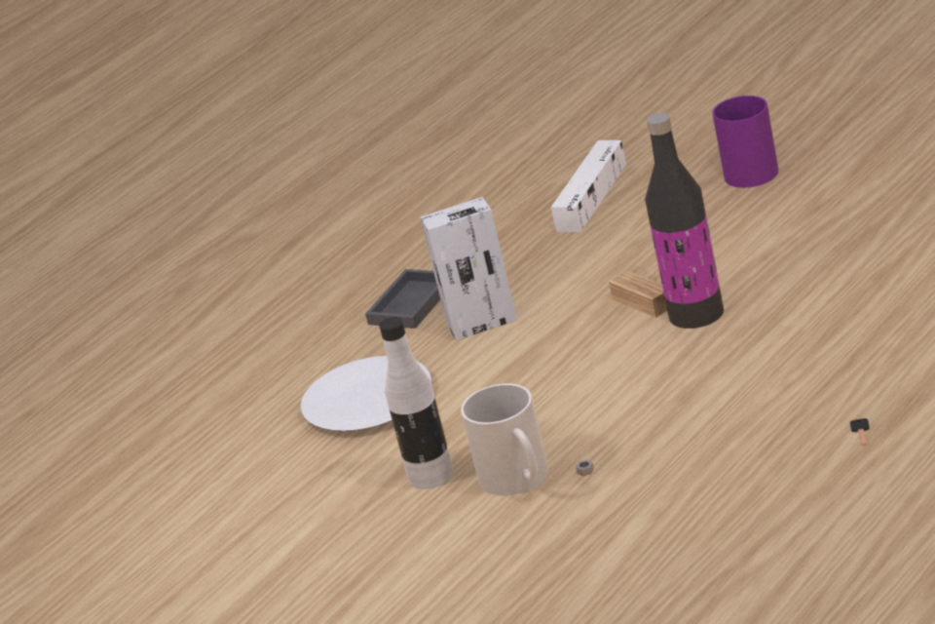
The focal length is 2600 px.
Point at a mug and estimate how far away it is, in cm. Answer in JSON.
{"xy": [745, 141], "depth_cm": 378.3}
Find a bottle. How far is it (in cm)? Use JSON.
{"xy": [681, 234], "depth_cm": 344.0}
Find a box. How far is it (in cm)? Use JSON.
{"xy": [588, 186], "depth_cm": 383.7}
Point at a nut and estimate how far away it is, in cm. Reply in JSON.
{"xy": [584, 467], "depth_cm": 326.1}
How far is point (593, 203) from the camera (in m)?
3.853
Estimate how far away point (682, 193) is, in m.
3.420
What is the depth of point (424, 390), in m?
3.252
